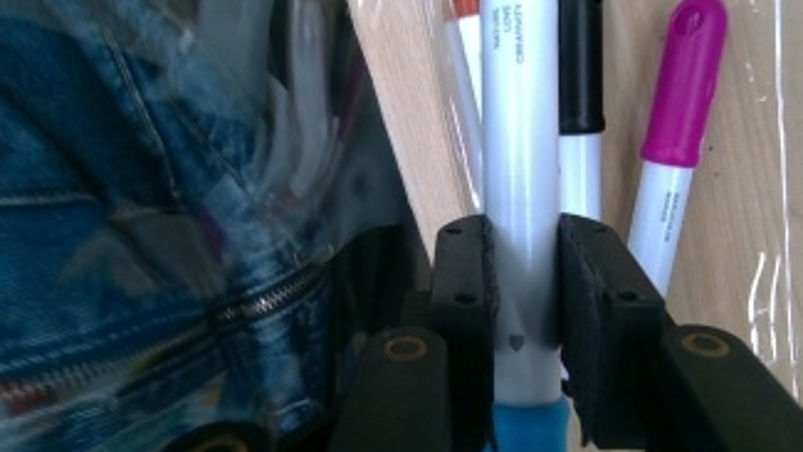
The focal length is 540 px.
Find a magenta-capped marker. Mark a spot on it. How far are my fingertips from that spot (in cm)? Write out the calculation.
Where the fingertips would meet: at (518, 253), depth ~ 11.2 cm
Magenta-capped marker: at (690, 67), depth ~ 14.6 cm
Forward = object depth - fingertip depth = 14.6 - 11.2 = 3.4 cm
Right of the fingertips ~ 5.0 cm
Down from the fingertips ~ -4.9 cm
Straight-line distance = sqrt(forward**2 + right**2 + down**2) = sqrt(3.4**2 + 5.0**2 + (-4.9)**2) = 7.8 cm
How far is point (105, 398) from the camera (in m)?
0.174
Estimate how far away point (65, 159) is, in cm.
17.8
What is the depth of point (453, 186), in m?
0.181
